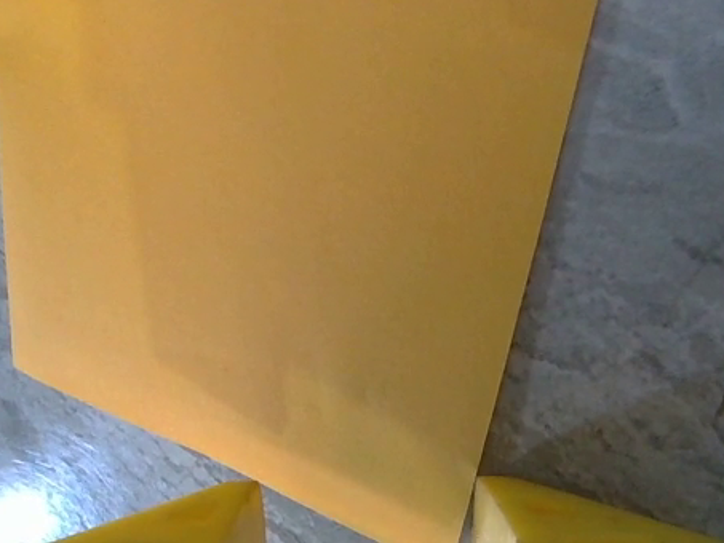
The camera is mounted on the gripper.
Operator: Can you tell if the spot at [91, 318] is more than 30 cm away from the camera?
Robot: No.
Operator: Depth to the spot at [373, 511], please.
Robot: Approx. 10.4 cm.
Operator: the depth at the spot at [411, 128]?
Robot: Approx. 8.0 cm.
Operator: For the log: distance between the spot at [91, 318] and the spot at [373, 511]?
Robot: Approx. 6.4 cm.
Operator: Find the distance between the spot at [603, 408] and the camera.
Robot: Approx. 8.1 cm.
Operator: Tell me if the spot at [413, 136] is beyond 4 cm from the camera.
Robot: Yes.
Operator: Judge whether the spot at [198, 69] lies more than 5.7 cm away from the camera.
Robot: Yes.
